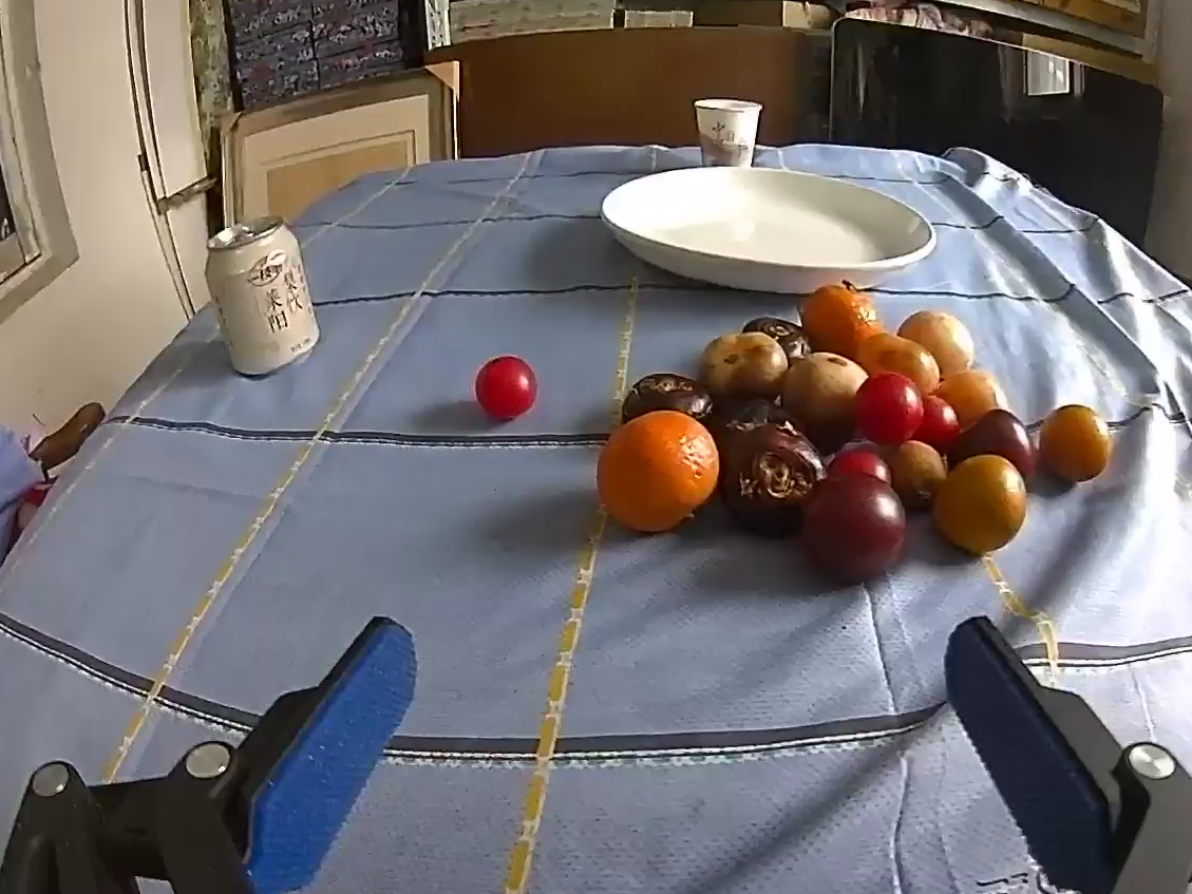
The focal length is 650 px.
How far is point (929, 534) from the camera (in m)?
0.245
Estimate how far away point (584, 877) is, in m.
0.132
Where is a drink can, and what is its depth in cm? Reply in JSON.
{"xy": [256, 274], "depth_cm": 31.6}
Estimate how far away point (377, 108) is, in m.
1.242
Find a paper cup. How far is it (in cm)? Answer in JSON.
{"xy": [725, 122], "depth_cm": 62.8}
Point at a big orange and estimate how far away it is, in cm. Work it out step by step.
Location: (655, 460)
Opposite edges: (610, 515), (700, 425)
Size in pixels = sqrt((700 - 610)^2 + (515 - 425)^2) = 127 px
Physical size: about 4.7 cm
Depth = focal length * physical size / size in pixels = 650 * 4.7 / 127 = 24.1 cm
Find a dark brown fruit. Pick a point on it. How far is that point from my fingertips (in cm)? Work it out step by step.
Where the fingertips would meet: at (677, 615), depth: about 13.1 cm
Dark brown fruit: at (661, 390), depth: about 29.9 cm
Ahead = object depth - fingertip depth = 29.9 - 13.1 = 16.8 cm
Right of the fingertips: about -0.7 cm
Down from the fingertips: about -6.0 cm
Distance = sqrt(ahead^2 + right^2 + down^2) = sqrt(16.8^2 + (-0.7)^2 + (-6.0)^2) = 17.9 cm
